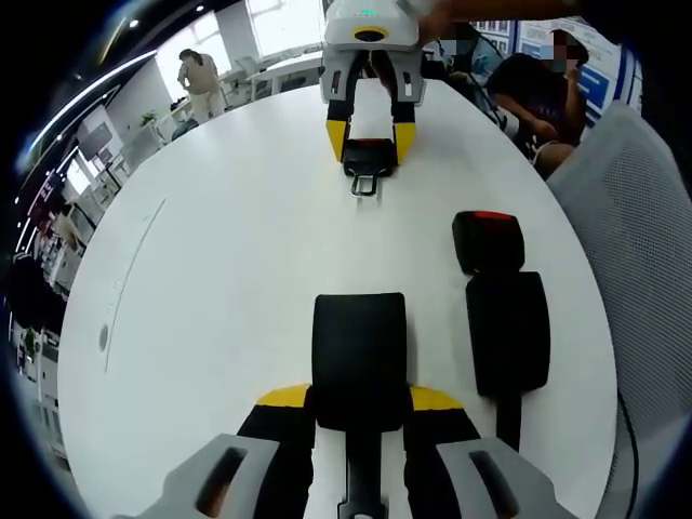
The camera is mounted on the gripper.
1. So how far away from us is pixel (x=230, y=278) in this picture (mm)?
181 mm.
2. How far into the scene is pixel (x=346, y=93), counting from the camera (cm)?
About 17.5 cm.
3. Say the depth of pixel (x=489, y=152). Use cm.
Depth: 23.3 cm.
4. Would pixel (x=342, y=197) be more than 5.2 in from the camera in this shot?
Yep
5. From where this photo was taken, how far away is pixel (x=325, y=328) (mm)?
I'd say 114 mm.
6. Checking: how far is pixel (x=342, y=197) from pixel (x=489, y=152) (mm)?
I get 209 mm.
